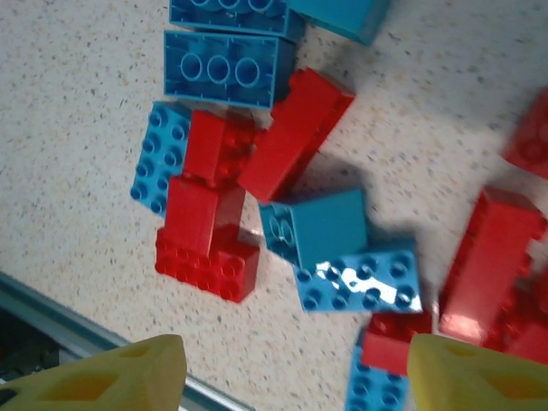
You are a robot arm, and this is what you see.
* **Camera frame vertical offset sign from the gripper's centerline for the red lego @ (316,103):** up
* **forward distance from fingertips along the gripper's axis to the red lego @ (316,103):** 90 mm
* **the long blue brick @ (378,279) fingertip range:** 92 mm
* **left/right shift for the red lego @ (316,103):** right by 9 mm
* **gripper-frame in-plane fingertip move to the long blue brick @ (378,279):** right by 42 mm, down by 31 mm
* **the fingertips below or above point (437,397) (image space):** above
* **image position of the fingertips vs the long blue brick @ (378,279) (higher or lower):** lower
